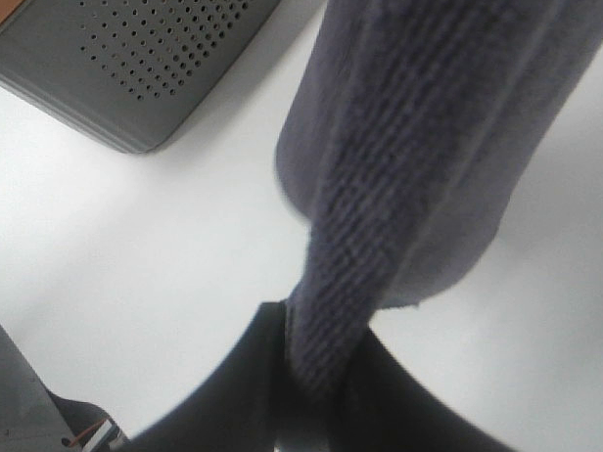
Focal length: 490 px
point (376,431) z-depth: 7 cm.
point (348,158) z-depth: 8 cm.
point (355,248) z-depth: 9 cm.
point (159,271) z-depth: 40 cm.
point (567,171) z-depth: 32 cm.
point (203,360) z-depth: 36 cm.
